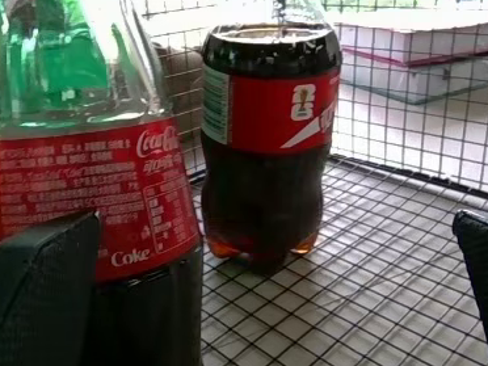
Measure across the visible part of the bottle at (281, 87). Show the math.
Physical span ≈ 5.6 cm
Endpoints: (203, 86), (337, 88)
Span in pixels = √((337 − 203)² + (88 − 86)²) = 134 px
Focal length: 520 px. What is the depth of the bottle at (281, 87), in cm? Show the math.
Depth = focal length × physical span ÷ span in pixels = 520 × 5.6 ÷ 134 = 21.7 cm
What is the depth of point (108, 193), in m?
0.108
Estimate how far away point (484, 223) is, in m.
0.090
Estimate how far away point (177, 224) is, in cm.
11.8
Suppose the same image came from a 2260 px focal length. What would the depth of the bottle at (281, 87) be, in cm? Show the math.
Depth = focal length × physical span ÷ span in pixels = 2260 × 5.6 ÷ 134 = 94.4 cm
